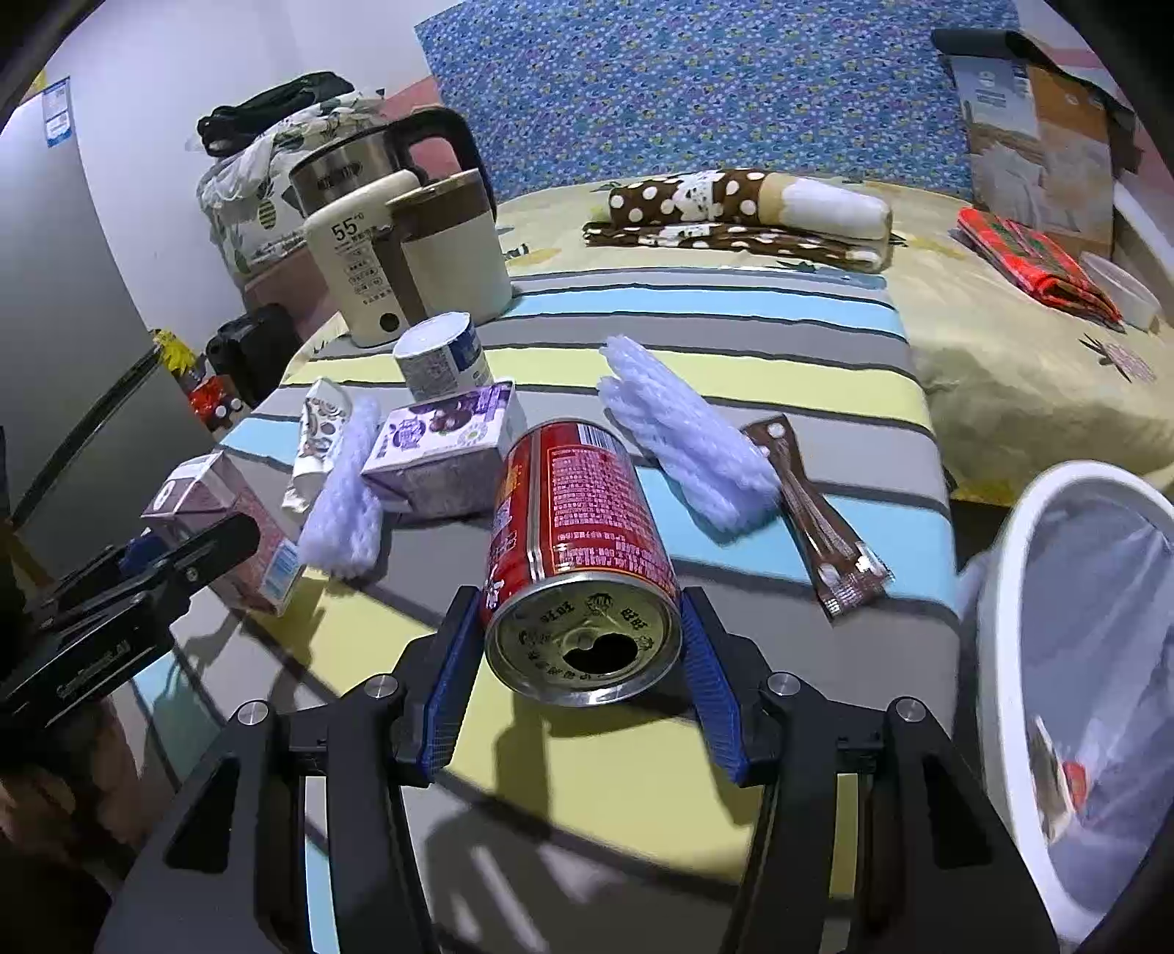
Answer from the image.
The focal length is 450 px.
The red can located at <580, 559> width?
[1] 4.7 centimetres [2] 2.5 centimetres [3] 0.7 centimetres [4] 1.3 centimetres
1
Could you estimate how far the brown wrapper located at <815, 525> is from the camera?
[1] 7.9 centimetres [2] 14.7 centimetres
2
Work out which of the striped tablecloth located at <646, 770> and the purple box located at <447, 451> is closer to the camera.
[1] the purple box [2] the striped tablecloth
2
